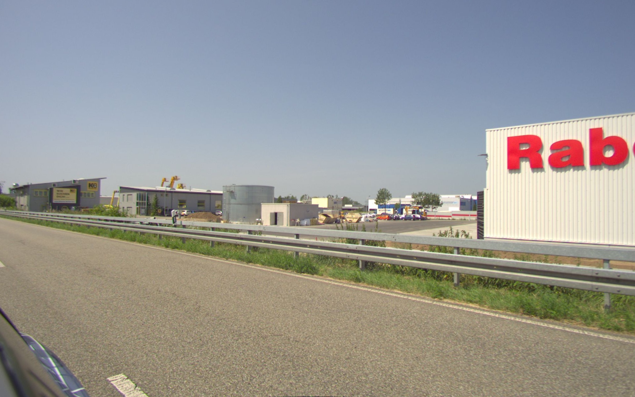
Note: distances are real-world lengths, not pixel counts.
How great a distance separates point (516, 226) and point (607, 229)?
452 cm

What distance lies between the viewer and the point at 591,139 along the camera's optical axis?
1966 centimetres

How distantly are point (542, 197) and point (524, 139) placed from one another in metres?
3.80

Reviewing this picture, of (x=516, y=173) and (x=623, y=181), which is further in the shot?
(x=516, y=173)

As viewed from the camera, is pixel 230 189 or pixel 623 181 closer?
pixel 623 181

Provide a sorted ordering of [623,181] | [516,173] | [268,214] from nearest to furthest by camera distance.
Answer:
[623,181]
[516,173]
[268,214]

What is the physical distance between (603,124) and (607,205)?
464 centimetres

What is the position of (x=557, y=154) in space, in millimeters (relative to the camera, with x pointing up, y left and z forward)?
(2610, -15310, 20600)

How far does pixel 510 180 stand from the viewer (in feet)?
73.0

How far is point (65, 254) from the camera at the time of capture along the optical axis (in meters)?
10.2

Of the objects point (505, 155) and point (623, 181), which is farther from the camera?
point (505, 155)

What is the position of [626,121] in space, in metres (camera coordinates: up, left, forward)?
(4.22, -17.98, 18.87)

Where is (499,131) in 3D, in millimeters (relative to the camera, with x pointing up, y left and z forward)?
(4421, -12879, 22714)

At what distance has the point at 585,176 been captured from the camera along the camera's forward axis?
1986cm

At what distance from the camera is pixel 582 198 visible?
785 inches

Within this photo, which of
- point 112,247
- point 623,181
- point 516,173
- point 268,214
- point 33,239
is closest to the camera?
point 112,247

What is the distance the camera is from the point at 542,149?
21.2m

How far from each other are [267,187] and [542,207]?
5166cm

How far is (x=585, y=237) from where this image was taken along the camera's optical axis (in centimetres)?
1980

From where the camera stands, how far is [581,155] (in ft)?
65.2

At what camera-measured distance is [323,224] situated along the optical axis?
223ft

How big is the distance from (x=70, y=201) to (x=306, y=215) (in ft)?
167

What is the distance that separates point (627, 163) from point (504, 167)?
239 inches
